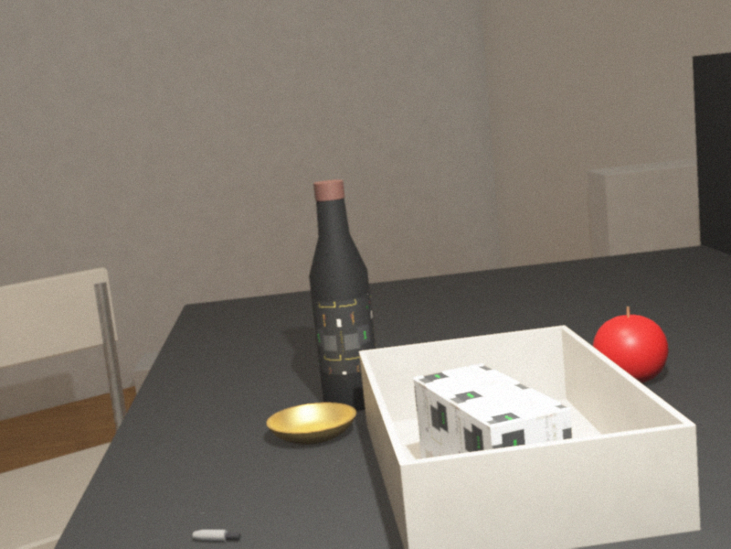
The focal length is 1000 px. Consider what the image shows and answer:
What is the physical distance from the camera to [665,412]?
2.315 feet

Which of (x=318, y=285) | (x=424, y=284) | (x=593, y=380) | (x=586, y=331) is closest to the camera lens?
(x=593, y=380)

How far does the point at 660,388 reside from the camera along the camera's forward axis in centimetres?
98.1

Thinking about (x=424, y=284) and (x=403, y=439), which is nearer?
(x=403, y=439)

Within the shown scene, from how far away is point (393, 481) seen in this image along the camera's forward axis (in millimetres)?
726

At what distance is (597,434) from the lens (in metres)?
0.869

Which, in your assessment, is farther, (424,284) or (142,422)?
(424,284)

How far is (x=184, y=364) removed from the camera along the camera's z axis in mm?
1264

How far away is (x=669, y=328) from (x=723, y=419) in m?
0.326

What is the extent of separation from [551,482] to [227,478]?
318 mm

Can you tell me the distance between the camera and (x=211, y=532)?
2.427ft

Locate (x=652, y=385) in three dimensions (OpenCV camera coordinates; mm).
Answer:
(286, 110, 992)

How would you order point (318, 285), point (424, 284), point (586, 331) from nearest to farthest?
point (318, 285), point (586, 331), point (424, 284)

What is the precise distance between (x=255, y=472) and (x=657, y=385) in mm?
409

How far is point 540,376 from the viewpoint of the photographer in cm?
96.2

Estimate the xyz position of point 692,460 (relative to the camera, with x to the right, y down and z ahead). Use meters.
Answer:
(0.220, 0.125, 0.671)

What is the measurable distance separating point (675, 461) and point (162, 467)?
46.3 cm

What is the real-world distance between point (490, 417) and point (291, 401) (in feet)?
1.318

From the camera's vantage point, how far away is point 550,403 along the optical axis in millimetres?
719

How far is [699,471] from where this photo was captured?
776mm

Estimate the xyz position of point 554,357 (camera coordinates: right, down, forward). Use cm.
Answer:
(18.2, 8.0, 96.0)

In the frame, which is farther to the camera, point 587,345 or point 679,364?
point 679,364

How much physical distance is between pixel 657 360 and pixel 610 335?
0.050 m
